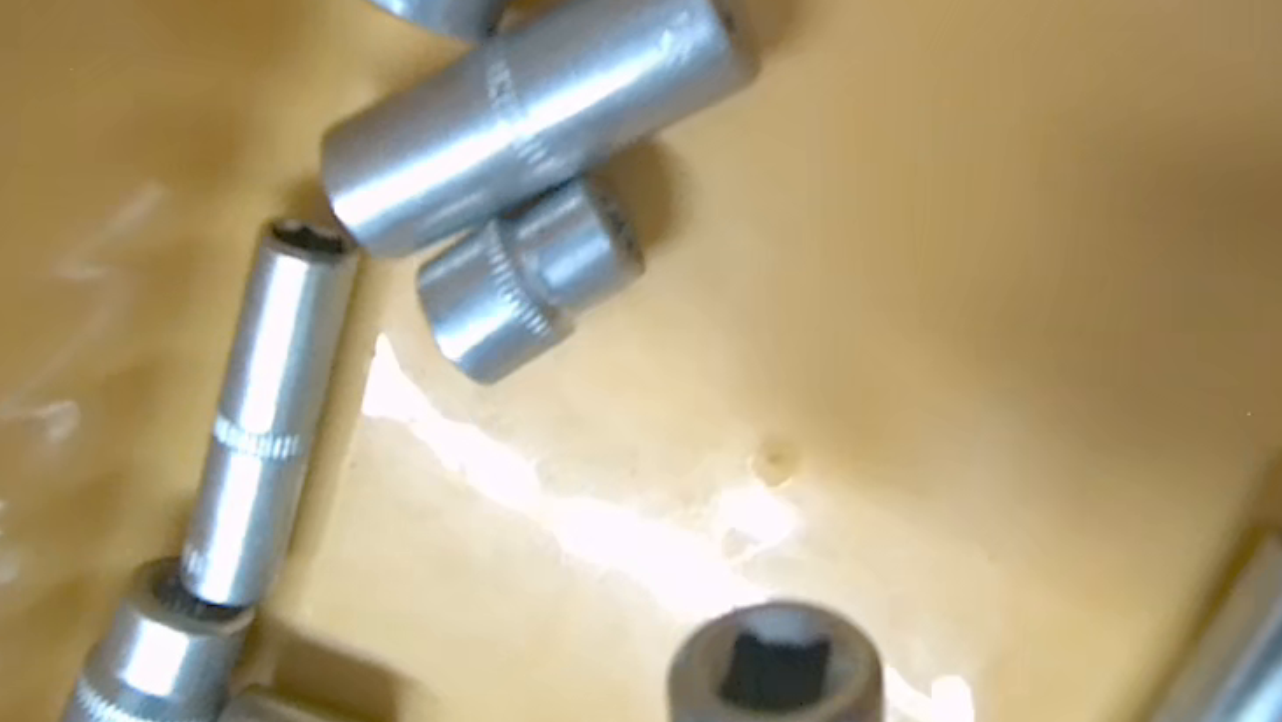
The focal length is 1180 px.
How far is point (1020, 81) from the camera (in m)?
0.131
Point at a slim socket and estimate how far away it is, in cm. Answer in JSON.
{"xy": [634, 53], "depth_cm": 12.1}
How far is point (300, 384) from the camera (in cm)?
13.9
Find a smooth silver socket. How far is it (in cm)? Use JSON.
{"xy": [1275, 651], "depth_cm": 12.8}
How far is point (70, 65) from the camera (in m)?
0.108
